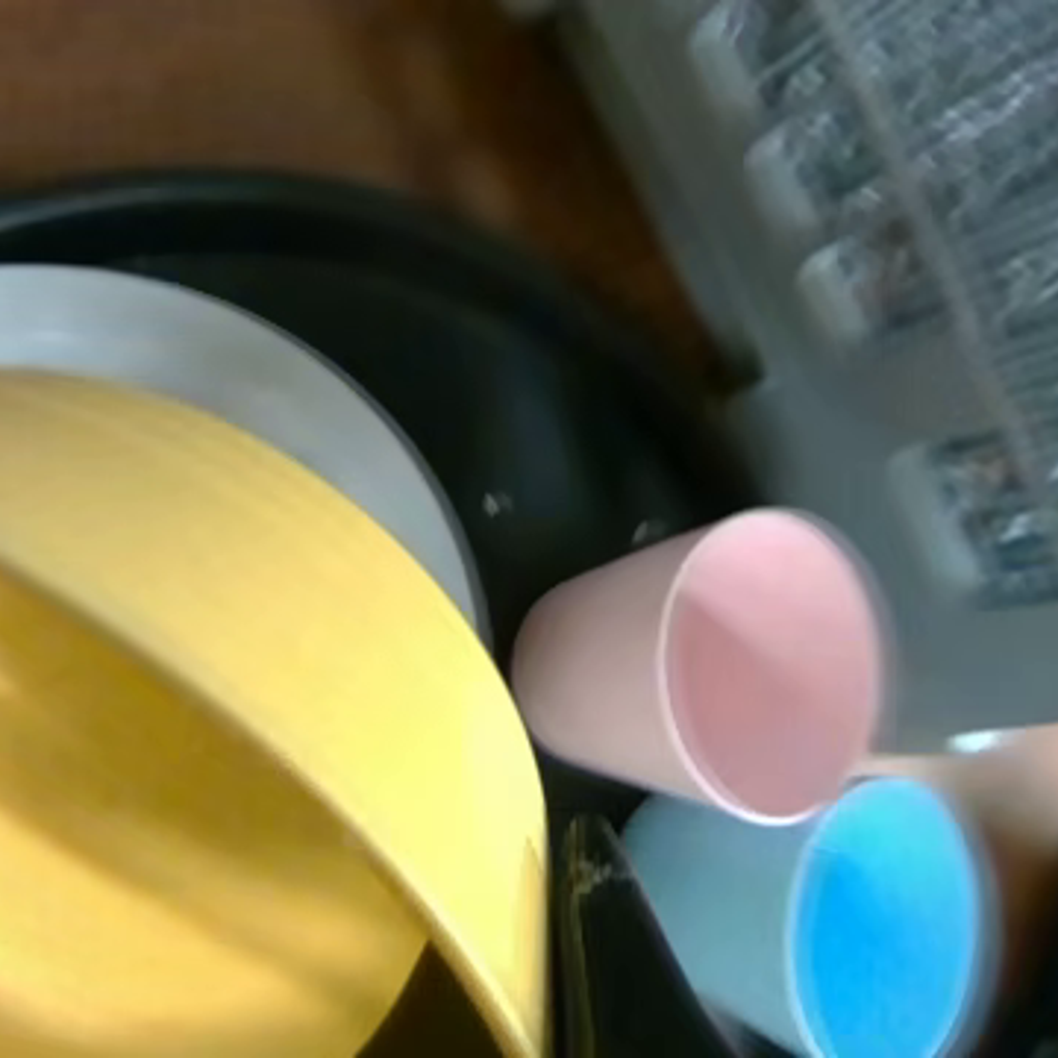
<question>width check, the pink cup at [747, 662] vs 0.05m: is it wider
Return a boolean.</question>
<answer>true</answer>
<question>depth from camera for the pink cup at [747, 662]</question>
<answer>~27.2cm</answer>
